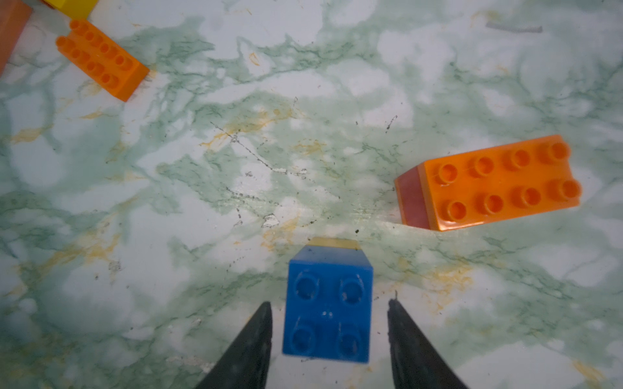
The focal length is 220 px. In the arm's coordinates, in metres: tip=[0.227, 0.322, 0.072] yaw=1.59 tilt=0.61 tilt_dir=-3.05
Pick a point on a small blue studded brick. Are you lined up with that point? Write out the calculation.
Small blue studded brick: at (328, 296)
Where the gripper would land if it went straight down: (335, 315)
Error right in the image ≈ -0.002 m
Error up in the image ≈ 0.013 m
Image right, in the arm's axes = (cos(yaw), sin(yaw)) = (cos(1.59), sin(1.59)) = (-0.019, 1.000)
Image up, in the arm's axes = (-sin(yaw), cos(yaw)) = (-1.000, -0.019)
Move = error right · image right + error up · image up = -0.002 · (-0.019, 1.000) + 0.013 · (-1.000, -0.019) = (-0.013, -0.002) m
Target = tip + move = (0.227, 0.322) + (-0.013, -0.002) = (0.214, 0.320) m
Distance to move = √((-0.013)² + (-0.002)²) = 0.013 m
Lined up (within 0.02 m)? 0.013 < 0.02, so yes
